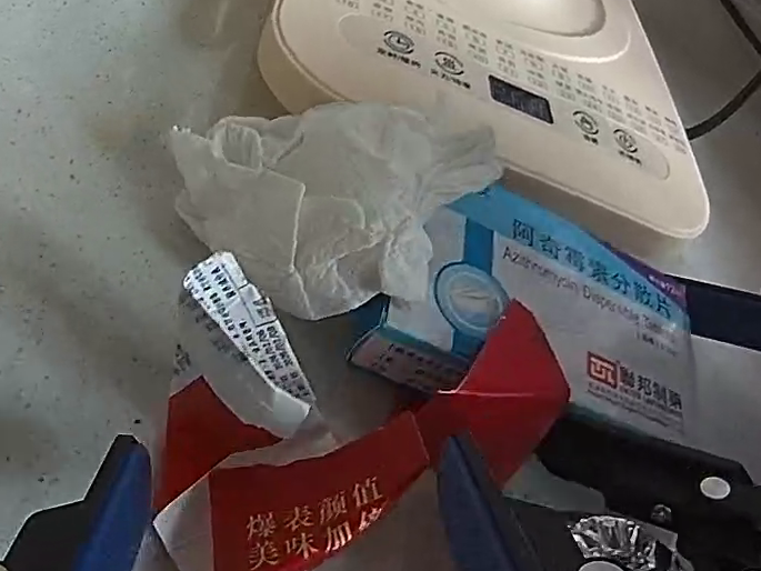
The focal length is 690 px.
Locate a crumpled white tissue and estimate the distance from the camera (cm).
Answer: (337, 200), 15.2 cm
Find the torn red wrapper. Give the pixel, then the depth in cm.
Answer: (314, 522), 12.5 cm
